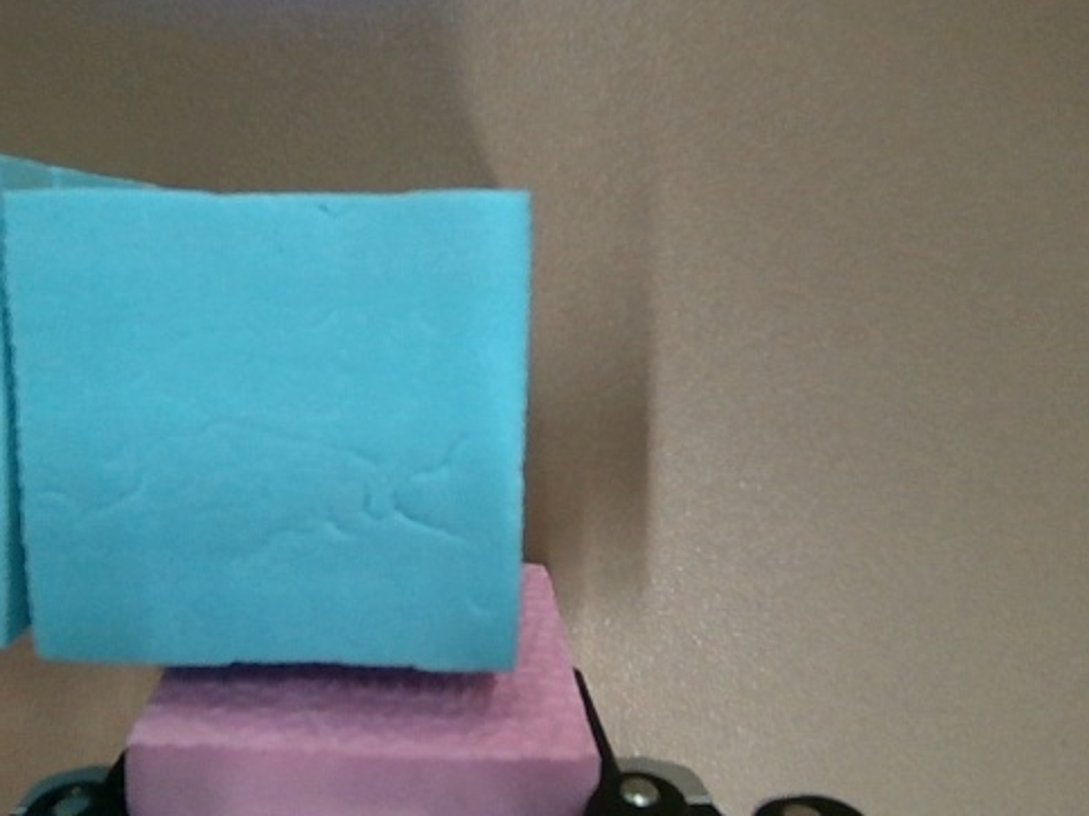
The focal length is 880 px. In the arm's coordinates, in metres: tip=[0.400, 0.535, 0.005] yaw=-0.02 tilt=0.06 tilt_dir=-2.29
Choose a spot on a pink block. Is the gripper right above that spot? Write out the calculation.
Pink block: at (307, 794)
Where the gripper would land: (378, 704)
Offset right in the image: about -0.003 m
Offset up in the image: about 0.017 m (as if seen from straight overhead; perspective puts the point's pixel below the landing spot)
Image right, in the arm's axes = (cos(yaw), sin(yaw)) = (cos(-0.02), sin(-0.02)) = (1.000, -0.020)
Image up, in the arm's axes = (-sin(yaw), cos(yaw)) = (0.020, 1.000)
Move = offset right * image right + offset up * image up = -0.003 * (1.000, -0.020) + 0.017 * (0.020, 1.000) = (-0.003, 0.017) m
Goal = tip + move = (0.400, 0.535) + (-0.003, 0.017) = (0.397, 0.552) m
Length of the move = sqrt((-0.003)^2 + 0.017^2) = 0.017 m
Lined up (within 0.02 m)? 0.017 < 0.02, so yes
